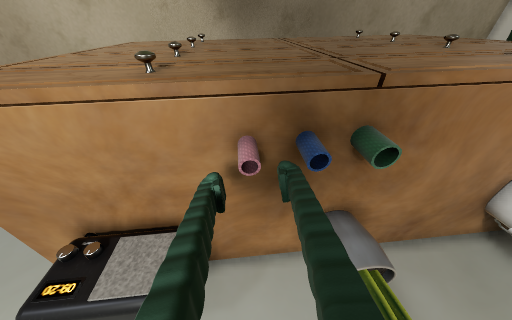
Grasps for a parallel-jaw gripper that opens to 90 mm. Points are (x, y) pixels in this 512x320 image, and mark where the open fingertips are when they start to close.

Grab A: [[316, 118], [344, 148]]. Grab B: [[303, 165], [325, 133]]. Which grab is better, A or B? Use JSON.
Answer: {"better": "B", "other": "misses"}

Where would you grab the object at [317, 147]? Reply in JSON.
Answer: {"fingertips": [[295, 159], [328, 140]]}

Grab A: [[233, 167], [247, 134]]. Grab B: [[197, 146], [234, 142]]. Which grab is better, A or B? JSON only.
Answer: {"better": "A", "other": "finger_hits_object"}

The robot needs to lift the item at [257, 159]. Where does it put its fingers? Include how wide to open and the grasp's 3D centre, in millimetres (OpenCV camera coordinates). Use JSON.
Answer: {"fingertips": [[230, 156], [265, 152]], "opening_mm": 53, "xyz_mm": [-12, -8, 281]}

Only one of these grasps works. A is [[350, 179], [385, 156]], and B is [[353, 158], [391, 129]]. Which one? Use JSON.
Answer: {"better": "B", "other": "slips"}

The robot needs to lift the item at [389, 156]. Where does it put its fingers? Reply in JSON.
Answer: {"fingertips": [[356, 160], [392, 131]]}

